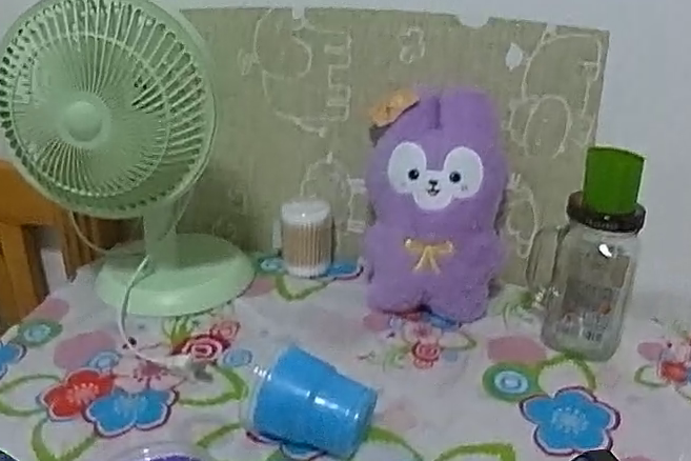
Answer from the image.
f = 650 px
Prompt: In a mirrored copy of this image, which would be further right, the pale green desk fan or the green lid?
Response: the pale green desk fan

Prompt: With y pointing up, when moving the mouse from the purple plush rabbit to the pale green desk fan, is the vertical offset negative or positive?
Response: positive

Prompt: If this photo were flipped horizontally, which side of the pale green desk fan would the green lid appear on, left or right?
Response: left

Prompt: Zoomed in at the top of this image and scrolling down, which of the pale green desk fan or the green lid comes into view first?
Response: the pale green desk fan

